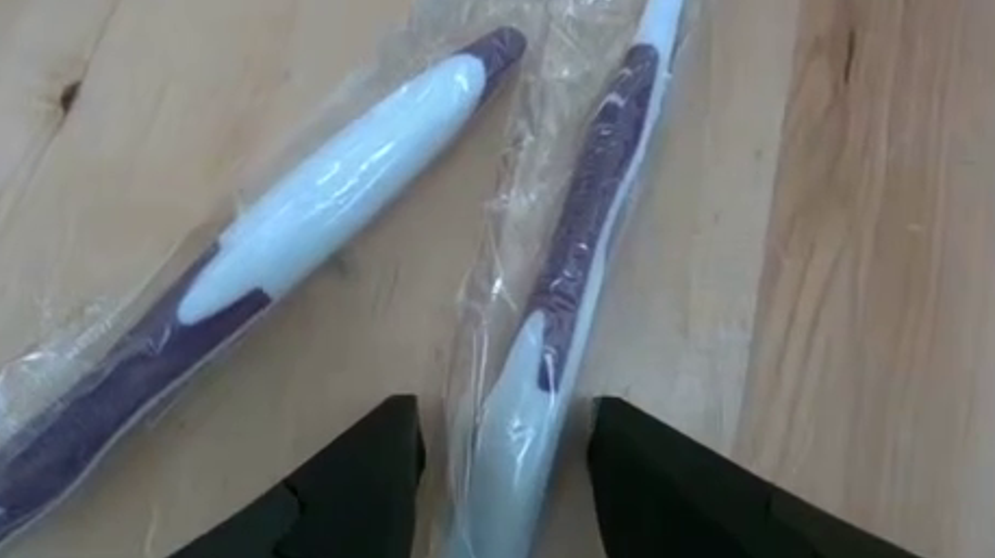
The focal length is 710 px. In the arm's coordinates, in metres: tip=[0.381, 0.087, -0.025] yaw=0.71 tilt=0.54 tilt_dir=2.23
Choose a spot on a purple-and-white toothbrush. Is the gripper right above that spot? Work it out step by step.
Purple-and-white toothbrush: at (585, 237)
Spot straight below the gripper: (503, 425)
Error right in the picture ≈ 0.010 m
Error up in the picture ≈ 0.026 m
Picture right, in the arm's axes = (cos(yaw), sin(yaw)) = (cos(0.71), sin(0.71)) = (0.758, 0.652)
Picture up, in the arm's axes = (-sin(yaw), cos(yaw)) = (-0.652, 0.758)
Move = error right × picture right + error up × picture up = 0.010 × (0.758, 0.652) + 0.026 × (-0.652, 0.758) = (-0.009, 0.026) m
Goal = tip + move = (0.381, 0.087) + (-0.009, 0.026) = (0.372, 0.113) m
Distance to move = √((-0.009)² + 0.026²) = 0.028 m
Lined up (within 0.02 m)? 0.028 ≥ 0.02, so no
